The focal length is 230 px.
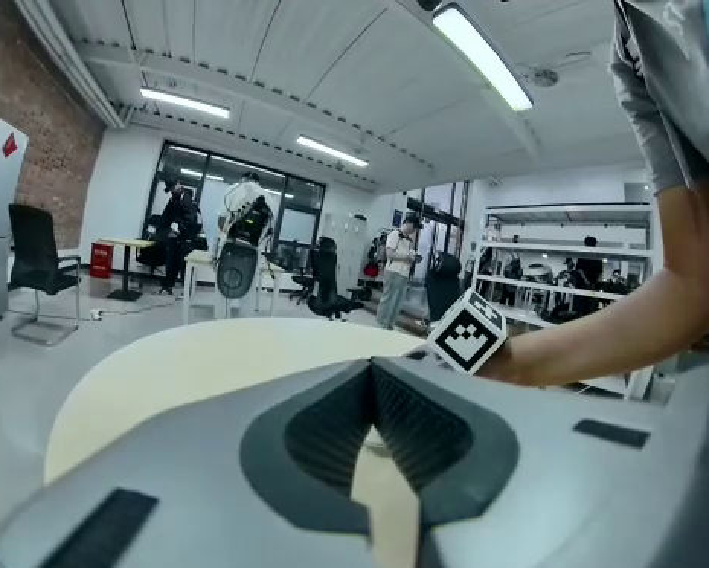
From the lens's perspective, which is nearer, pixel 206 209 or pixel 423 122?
pixel 423 122

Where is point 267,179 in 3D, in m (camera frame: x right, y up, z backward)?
(-1.847, 2.116, -4.309)

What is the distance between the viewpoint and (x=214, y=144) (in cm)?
351.4

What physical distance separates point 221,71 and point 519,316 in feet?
15.07

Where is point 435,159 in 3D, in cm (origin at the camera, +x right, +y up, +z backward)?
(144.3, 219.3, -354.3)

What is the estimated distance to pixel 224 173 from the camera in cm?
389.3

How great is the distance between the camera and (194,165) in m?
3.55

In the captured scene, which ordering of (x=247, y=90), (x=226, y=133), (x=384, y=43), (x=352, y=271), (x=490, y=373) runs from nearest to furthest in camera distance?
(x=490, y=373)
(x=384, y=43)
(x=247, y=90)
(x=226, y=133)
(x=352, y=271)

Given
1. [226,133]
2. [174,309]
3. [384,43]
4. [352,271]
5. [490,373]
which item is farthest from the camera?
[352,271]

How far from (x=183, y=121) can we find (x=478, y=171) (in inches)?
210.83

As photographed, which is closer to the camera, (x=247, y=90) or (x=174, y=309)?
(x=247, y=90)

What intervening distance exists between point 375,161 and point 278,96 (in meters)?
2.26

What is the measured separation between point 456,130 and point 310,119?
203.6 cm

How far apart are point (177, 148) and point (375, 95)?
3.82 meters

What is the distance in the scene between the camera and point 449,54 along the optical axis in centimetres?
124.1

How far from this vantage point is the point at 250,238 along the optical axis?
5.860 ft

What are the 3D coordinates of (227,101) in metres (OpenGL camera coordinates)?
(-1.896, 2.523, -2.443)

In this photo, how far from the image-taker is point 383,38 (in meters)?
1.26

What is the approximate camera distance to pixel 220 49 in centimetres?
143.5

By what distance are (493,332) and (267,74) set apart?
3.13 m

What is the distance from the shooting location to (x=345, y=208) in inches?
199.92

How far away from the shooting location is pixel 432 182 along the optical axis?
4071 millimetres
